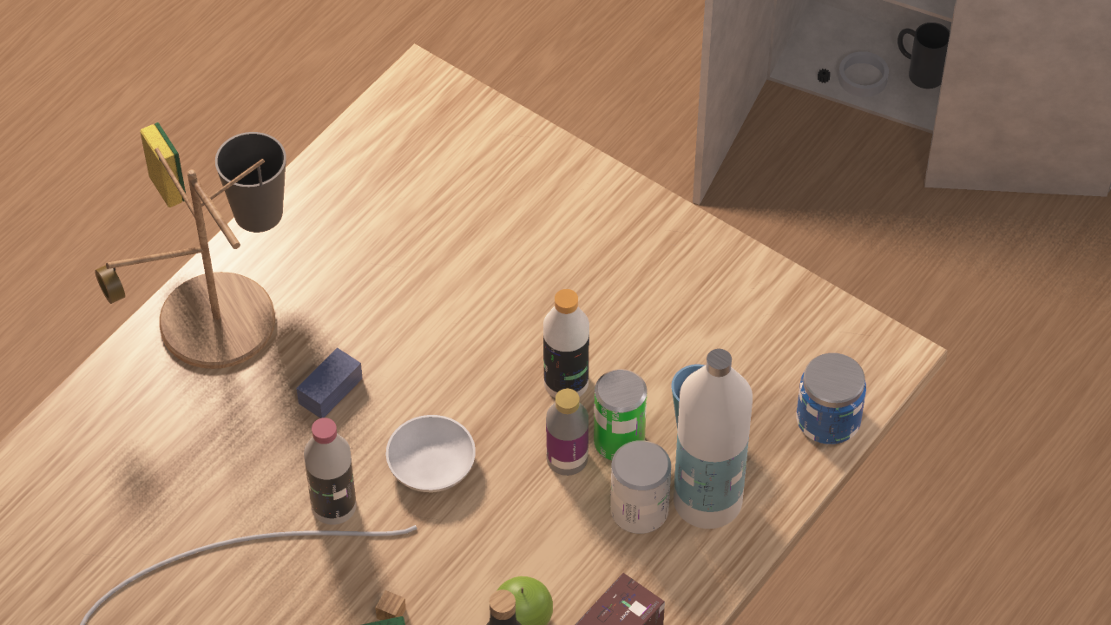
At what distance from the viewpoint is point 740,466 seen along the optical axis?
335.7 centimetres

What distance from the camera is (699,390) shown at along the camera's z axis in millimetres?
3247

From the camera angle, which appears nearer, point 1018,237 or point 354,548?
point 354,548

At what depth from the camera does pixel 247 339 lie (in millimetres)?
3601

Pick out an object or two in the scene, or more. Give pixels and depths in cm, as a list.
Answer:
- bottle (712, 443): 328.5 cm
- cube (390, 606): 334.7 cm

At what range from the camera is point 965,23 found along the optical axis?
4609 millimetres

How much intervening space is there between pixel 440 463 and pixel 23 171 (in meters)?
1.775

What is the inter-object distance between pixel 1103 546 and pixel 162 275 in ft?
5.600

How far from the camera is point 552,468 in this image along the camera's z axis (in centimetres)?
349.2

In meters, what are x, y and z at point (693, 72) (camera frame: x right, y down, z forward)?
(0.259, -0.453, 5.137)

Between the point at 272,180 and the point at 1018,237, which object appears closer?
the point at 272,180

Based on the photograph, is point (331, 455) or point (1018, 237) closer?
point (331, 455)

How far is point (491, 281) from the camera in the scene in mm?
3674

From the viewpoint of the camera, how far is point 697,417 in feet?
10.690

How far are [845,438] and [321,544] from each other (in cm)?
68.6

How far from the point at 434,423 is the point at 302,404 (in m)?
0.179

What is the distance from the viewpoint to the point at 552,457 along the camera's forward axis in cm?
347.2

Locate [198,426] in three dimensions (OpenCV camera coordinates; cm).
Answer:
(-46.4, 14.8, 353.7)
